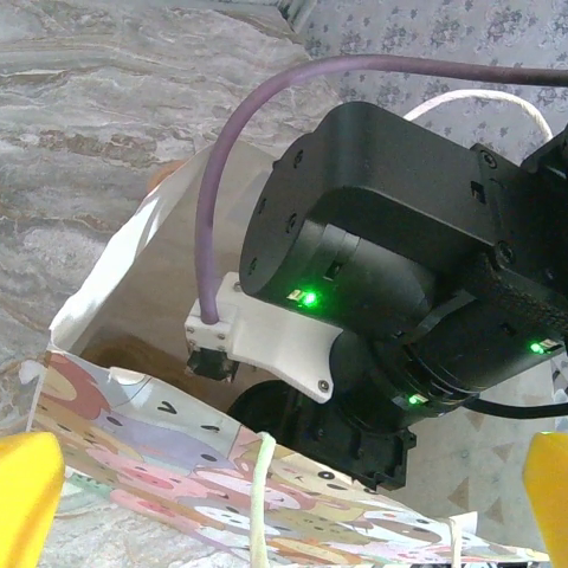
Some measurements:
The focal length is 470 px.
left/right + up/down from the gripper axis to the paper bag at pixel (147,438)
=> 2.0 inches left; 1.9 inches down
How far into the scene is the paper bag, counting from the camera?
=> roughly 6.4 inches
